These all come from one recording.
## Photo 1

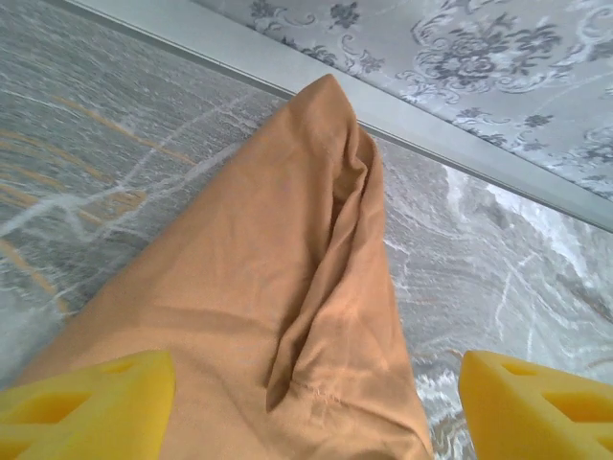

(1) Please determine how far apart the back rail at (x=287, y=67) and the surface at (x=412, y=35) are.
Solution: 0.050m
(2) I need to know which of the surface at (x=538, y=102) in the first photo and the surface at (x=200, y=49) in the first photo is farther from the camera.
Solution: The surface at (x=538, y=102) in the first photo
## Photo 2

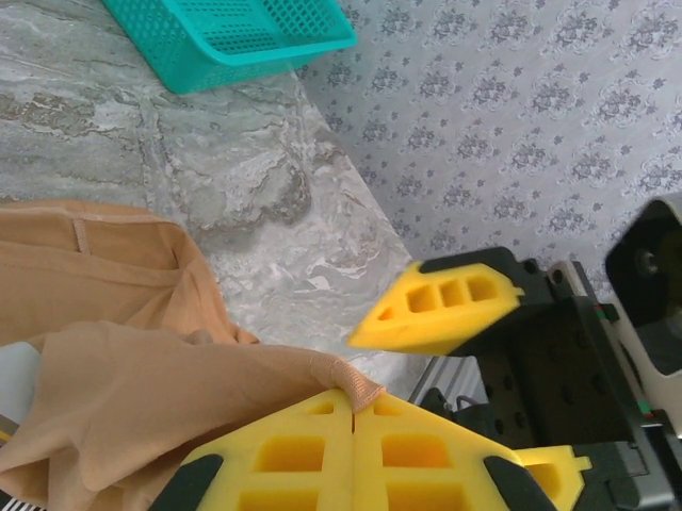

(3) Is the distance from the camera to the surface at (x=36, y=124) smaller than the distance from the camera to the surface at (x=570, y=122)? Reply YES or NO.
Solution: YES
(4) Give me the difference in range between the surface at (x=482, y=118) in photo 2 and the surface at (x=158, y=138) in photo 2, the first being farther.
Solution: 0.198m
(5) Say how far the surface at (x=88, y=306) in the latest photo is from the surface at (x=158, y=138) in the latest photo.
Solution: 0.202m
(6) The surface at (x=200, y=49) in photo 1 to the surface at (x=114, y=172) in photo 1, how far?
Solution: 0.054m
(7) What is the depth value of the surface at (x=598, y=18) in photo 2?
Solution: 0.531m
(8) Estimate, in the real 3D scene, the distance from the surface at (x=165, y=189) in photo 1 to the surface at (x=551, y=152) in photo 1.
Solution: 0.210m
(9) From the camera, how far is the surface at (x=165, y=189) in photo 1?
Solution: 0.124m
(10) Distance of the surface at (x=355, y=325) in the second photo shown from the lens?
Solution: 0.550m
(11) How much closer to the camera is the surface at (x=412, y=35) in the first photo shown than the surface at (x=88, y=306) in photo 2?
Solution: 0.186m
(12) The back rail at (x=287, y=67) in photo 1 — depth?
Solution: 0.151m
